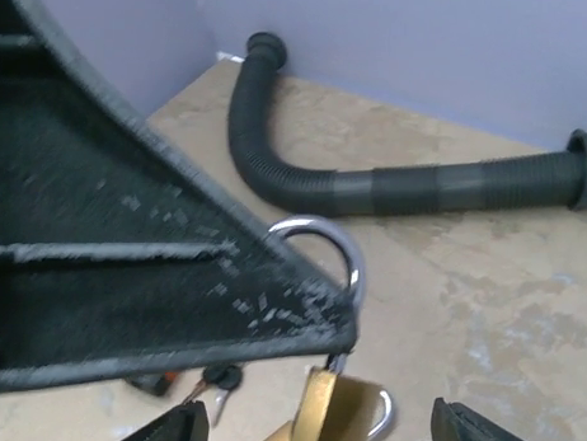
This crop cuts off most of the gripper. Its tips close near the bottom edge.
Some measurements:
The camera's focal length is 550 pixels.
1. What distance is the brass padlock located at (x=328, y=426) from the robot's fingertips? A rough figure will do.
Around 2cm.
